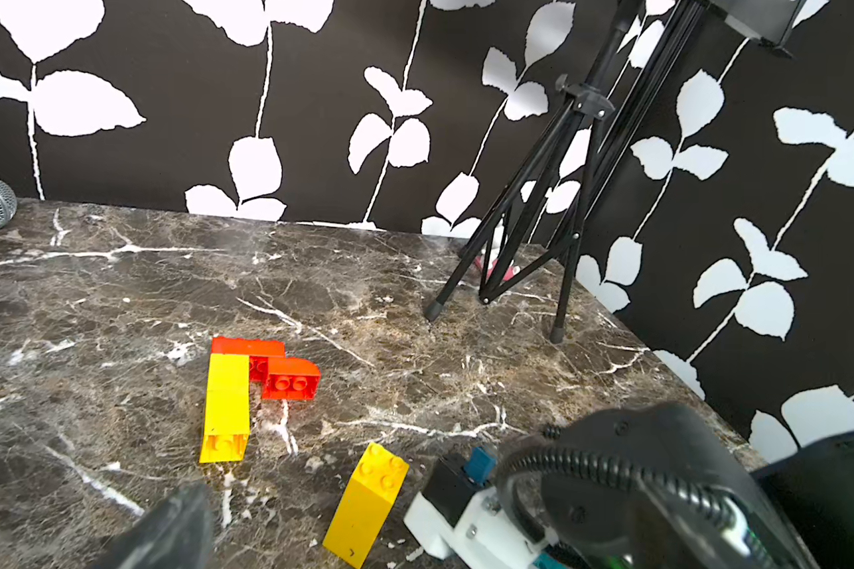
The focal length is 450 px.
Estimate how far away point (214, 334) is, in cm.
44.6
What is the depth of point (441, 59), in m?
0.670
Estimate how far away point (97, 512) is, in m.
0.291
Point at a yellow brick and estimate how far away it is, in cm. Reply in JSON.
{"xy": [371, 491], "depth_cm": 28.7}
